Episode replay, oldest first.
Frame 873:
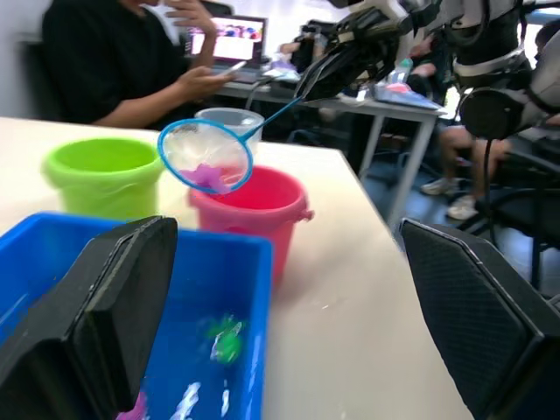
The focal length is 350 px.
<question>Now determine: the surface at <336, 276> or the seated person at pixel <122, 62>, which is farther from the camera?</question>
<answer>The seated person at pixel <122, 62>.</answer>
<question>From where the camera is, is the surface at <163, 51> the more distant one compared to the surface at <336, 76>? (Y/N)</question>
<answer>Y.</answer>
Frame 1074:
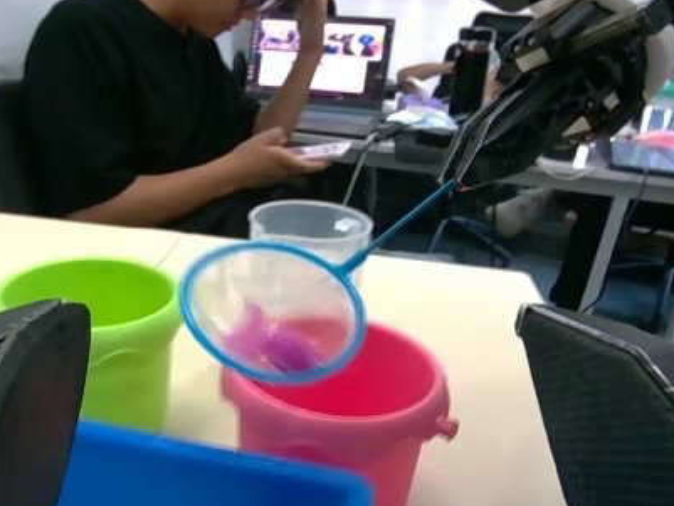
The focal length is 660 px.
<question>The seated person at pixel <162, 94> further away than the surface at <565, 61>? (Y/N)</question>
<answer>Y.</answer>
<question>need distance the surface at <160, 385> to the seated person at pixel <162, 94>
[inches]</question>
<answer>About 27.2 inches.</answer>
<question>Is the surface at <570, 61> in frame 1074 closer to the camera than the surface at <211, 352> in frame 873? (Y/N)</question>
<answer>N.</answer>
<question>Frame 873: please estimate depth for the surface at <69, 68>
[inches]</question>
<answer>About 33.4 inches.</answer>
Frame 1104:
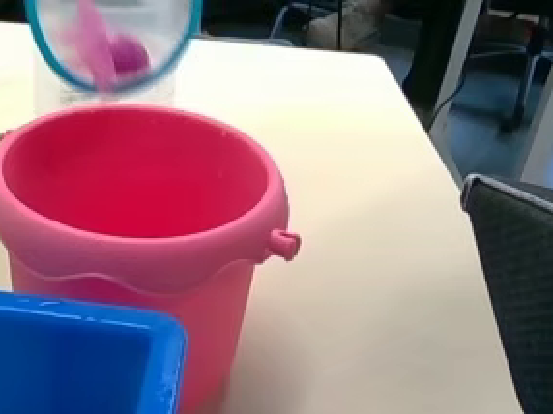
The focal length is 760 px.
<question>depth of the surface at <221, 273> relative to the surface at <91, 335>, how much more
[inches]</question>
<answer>About 1.5 inches.</answer>
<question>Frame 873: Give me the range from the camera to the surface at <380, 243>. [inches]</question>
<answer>About 17.9 inches.</answer>
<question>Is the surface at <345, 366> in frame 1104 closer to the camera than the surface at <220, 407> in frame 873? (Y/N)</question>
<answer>N.</answer>
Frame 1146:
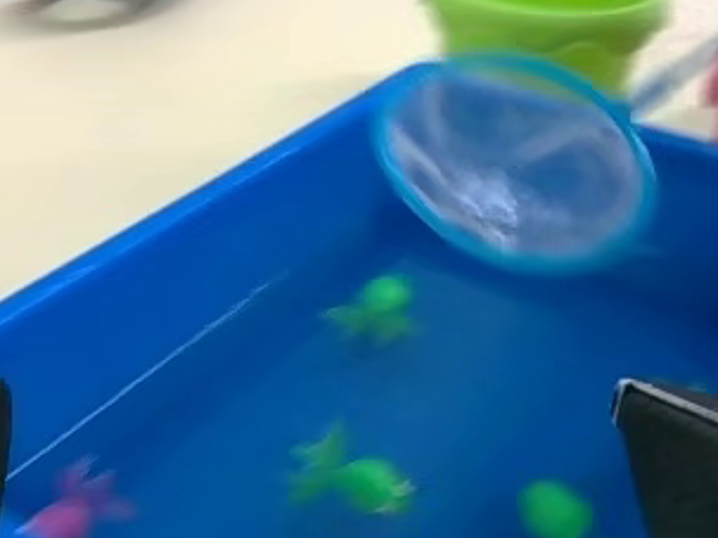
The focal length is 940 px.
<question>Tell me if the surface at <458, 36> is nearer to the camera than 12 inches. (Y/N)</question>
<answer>N.</answer>
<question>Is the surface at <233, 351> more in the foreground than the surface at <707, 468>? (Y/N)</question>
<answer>N.</answer>
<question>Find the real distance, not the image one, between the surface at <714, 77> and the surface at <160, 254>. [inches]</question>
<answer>About 9.3 inches.</answer>
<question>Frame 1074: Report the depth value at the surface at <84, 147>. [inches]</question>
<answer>About 36.5 inches.</answer>
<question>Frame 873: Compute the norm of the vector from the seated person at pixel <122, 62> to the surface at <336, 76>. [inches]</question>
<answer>About 30.4 inches.</answer>
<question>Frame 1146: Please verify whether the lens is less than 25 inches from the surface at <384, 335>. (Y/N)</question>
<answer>Y.</answer>
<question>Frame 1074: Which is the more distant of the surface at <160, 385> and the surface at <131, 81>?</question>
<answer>The surface at <131, 81>.</answer>
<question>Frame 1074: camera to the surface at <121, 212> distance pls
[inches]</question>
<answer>About 38.5 inches.</answer>
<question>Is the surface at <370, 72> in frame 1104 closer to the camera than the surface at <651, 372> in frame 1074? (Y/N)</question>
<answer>N.</answer>
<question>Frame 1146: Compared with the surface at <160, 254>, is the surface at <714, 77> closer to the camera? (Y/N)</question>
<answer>N.</answer>
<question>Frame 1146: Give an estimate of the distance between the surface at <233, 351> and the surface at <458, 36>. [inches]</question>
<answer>About 7.9 inches.</answer>
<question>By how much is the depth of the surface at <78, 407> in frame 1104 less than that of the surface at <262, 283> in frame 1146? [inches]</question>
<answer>4.6 inches.</answer>
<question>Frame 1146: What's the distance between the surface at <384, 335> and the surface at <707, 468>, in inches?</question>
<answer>About 11.1 inches.</answer>
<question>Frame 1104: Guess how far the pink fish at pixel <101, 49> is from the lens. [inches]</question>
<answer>About 12.5 inches.</answer>
